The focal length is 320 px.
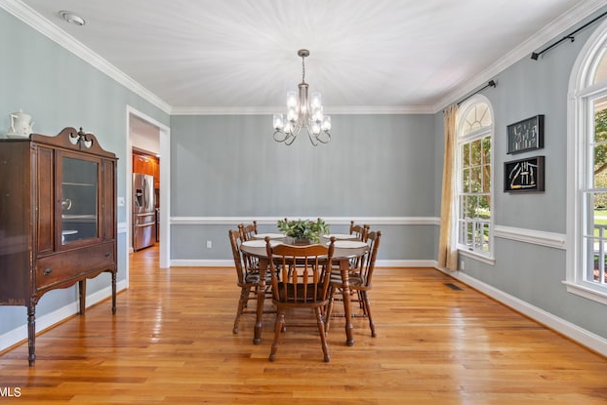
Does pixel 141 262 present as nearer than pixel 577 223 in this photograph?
No

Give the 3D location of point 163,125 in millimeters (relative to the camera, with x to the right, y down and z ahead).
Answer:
(-2292, -1262, 5161)

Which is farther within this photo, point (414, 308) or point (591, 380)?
point (414, 308)

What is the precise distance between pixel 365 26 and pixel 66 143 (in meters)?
2.73

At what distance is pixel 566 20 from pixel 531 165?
1.26 m

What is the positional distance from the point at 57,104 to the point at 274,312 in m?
2.85

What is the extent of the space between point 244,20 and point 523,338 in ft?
11.9

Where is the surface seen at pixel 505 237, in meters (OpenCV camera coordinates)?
(2.29, 0.40, 3.59)

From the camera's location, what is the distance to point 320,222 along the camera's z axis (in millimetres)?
3167

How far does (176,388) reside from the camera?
198 centimetres

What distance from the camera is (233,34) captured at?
2.97 metres

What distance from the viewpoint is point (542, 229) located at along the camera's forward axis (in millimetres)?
3048

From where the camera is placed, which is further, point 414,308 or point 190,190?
point 190,190

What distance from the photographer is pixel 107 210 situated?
3099 millimetres

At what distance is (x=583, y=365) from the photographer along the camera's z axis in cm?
227

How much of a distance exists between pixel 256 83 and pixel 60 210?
2.72 meters

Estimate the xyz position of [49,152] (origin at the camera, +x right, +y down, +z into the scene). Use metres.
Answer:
(-1.91, -0.37, 2.36)

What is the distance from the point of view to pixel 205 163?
213 inches

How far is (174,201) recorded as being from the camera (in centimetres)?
542

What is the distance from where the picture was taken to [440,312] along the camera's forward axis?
10.8 ft

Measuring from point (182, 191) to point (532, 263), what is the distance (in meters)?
4.99

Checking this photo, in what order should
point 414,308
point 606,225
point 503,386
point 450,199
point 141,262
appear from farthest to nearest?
point 141,262, point 450,199, point 414,308, point 606,225, point 503,386

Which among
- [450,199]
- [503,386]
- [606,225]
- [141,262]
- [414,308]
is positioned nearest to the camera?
[503,386]
